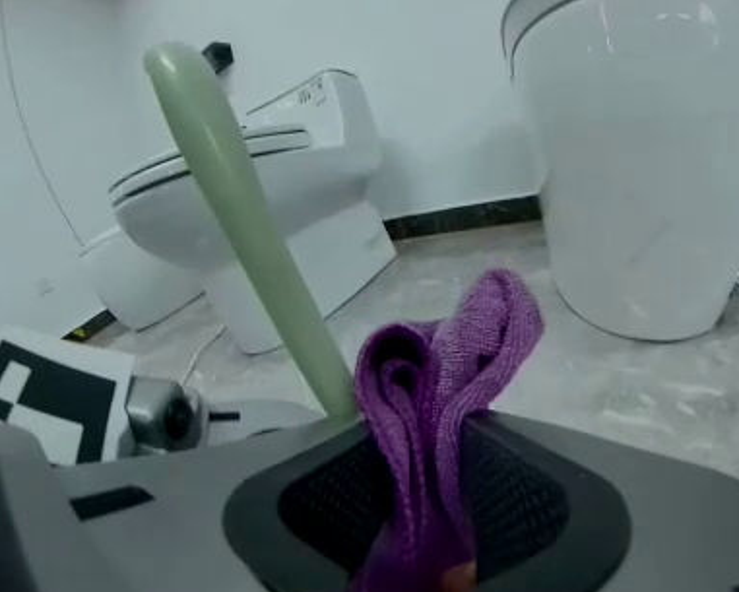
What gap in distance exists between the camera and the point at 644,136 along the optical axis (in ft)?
0.551

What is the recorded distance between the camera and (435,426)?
97mm

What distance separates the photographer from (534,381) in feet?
1.069

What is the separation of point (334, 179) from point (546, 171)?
0.515 metres

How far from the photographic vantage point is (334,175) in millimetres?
703

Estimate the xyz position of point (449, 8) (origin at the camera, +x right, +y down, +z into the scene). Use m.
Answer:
(0.202, -0.912, 0.653)

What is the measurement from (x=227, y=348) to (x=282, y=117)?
2.208 ft

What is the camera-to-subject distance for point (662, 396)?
213 mm

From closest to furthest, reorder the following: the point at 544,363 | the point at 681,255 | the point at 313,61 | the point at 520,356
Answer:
the point at 520,356 < the point at 681,255 < the point at 544,363 < the point at 313,61

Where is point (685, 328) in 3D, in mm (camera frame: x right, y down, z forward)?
(402, 55, 241)

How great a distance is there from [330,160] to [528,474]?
2.390ft

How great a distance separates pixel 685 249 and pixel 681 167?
0.095 meters

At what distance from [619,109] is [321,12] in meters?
1.183

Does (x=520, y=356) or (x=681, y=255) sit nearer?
(x=520, y=356)

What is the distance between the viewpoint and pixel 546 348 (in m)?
0.365

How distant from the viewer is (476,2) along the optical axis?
607 mm

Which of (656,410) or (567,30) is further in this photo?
(656,410)

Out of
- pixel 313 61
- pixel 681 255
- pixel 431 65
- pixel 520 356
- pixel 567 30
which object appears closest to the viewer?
pixel 520 356

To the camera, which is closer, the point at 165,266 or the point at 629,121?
the point at 629,121

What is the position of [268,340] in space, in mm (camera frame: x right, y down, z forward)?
(-227, 100, 663)

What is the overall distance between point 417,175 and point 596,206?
813 mm

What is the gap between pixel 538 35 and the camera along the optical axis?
0.210 m

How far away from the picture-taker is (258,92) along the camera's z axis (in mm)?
1114
